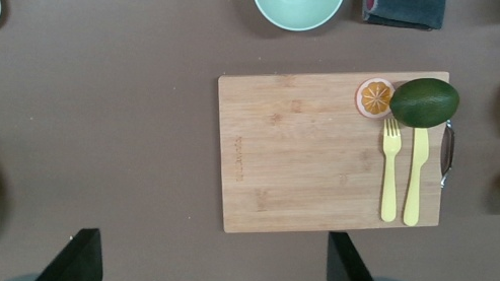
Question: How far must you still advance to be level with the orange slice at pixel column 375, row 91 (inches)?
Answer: About 15.5 inches, forward only.

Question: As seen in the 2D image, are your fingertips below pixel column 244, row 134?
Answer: Yes.

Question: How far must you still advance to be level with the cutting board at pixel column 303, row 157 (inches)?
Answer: About 15.9 inches, forward only.

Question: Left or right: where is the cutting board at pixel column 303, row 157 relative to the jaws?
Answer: I'd say right.

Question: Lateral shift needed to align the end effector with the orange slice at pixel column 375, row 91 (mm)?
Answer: Best guess: 201 millimetres right.

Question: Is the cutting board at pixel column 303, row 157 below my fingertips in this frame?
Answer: No.

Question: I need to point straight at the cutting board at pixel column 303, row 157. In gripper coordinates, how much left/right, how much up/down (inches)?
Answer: It's 4.0 inches right and 2.9 inches down in the gripper's frame.

